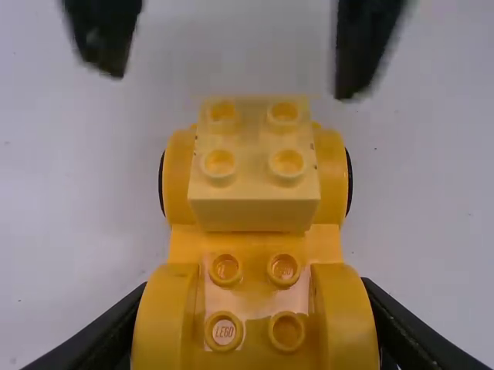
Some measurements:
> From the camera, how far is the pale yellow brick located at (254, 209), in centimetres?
7.5 centimetres
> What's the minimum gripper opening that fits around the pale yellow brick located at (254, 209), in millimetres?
31 millimetres
